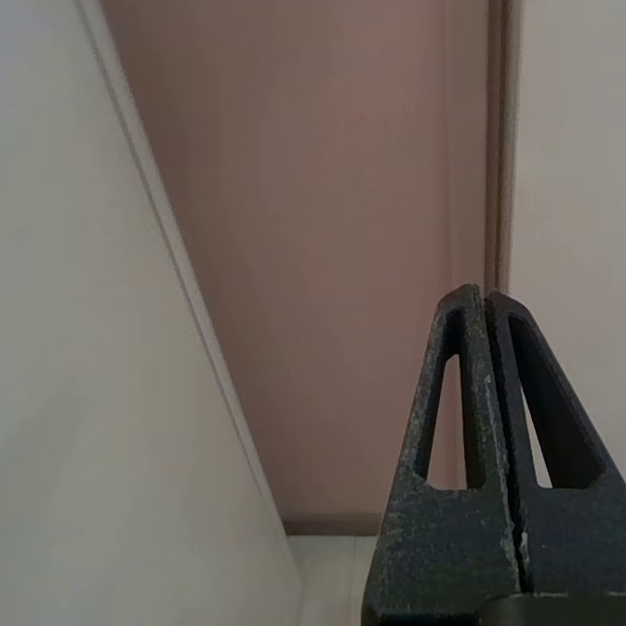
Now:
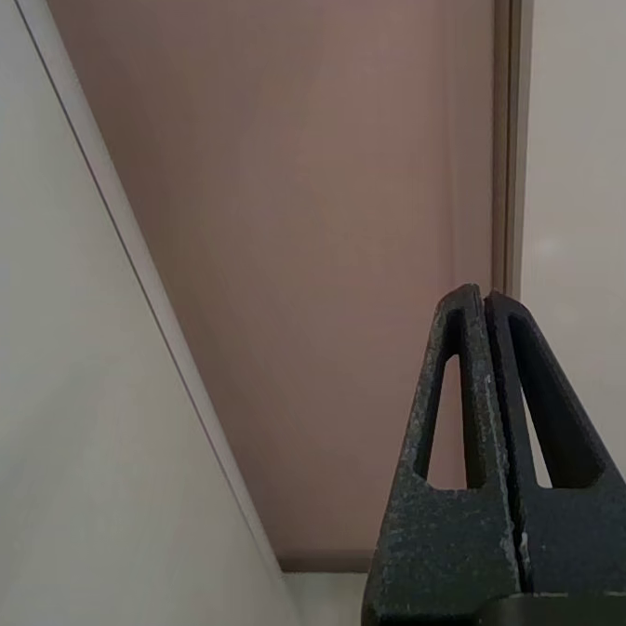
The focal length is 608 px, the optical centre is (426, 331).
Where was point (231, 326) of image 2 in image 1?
[245, 297]
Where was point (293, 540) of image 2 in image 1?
[299, 504]
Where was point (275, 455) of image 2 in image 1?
[284, 422]
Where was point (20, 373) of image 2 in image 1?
[74, 315]
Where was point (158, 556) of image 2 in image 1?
[183, 495]
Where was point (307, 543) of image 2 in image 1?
[312, 510]
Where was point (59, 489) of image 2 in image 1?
[104, 421]
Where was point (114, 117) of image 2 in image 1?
[145, 99]
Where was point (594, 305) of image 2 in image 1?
[581, 275]
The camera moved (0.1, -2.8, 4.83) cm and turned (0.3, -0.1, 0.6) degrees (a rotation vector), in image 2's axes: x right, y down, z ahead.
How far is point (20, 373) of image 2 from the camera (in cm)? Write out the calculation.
Same point in image 1: (74, 315)
Lens distortion: small
Corrected for the turn = (74, 315) rotated by (-0.3, 0.1, -0.6) degrees = (75, 322)
Shift in x = 75 - 20 = 55 px
Pixels from centre = 75 - 426 = -351 px
Depth = (focal length * move right - pixels from centre * move ahead) / shift = (608 * 0.1 - (-351) * 4.83) / 55 = (60.8 - (-1695.33)) / 55 = 1756.13 / 55 = 31.9 cm
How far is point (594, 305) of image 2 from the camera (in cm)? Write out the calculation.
Same point in image 1: (581, 275)
Lens distortion: small
Corrected for the turn = (581, 275) rotated by (-0.3, 0.1, -0.6) degrees = (581, 277)
Shift in y = 277 - 305 = -28 px
Pixels from centre = 277 - 331 = -54 px
Depth = (focal length * move down - pixels from centre * move ahead) / shift = (608 * (-2.8) - (-54) * 4.83) / (-28) = (-1702.4 - (-260.82)) / (-28) = -1441.58 / (-28) = 51.5 cm
